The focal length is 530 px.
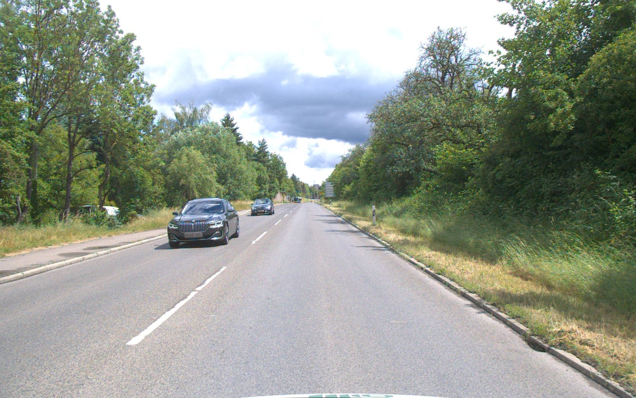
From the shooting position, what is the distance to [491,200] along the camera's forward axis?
18941 mm

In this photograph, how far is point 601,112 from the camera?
13.6 metres

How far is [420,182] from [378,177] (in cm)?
774

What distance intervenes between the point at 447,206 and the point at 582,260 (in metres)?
16.3

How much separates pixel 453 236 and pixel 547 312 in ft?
31.7

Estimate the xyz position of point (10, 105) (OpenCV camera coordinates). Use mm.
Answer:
(-12197, -3329, 20842)

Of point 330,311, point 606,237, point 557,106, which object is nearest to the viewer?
point 330,311

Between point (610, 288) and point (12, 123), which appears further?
point (12, 123)

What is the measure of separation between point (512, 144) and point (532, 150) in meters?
1.49

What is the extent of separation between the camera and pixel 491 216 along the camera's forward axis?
1969cm

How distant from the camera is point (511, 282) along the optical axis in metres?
9.69

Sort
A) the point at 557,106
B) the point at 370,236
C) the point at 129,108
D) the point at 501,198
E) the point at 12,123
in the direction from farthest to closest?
1. the point at 129,108
2. the point at 12,123
3. the point at 370,236
4. the point at 501,198
5. the point at 557,106

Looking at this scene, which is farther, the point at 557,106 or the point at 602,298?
the point at 557,106

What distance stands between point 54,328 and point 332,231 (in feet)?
60.7

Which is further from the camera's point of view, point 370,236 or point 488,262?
point 370,236

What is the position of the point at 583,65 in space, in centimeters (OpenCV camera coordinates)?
(739, -352, 1519)

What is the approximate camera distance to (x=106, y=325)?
6.48 meters

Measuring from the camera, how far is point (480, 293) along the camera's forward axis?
818 cm

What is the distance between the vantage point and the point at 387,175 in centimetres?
4798

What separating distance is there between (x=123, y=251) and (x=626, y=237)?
550 inches

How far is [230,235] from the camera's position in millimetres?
18351

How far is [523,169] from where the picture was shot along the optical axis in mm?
17634

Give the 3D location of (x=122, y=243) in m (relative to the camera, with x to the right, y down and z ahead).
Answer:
(-7.30, 1.67, 19.48)
